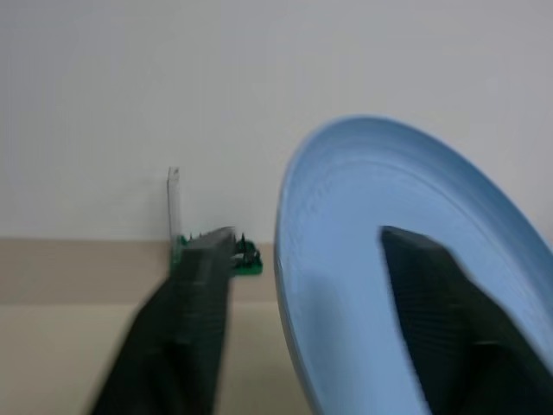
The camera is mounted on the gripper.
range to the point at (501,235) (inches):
9
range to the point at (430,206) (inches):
8
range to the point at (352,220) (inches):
6
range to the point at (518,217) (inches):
8
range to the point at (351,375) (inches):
4
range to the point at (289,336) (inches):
4
